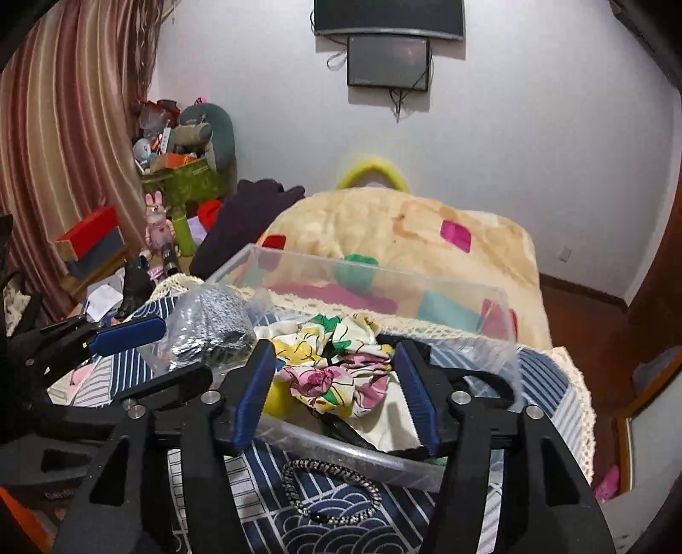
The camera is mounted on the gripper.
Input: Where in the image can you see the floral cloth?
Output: (337, 366)
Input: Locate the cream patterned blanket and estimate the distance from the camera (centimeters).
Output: (405, 230), 58.9cm
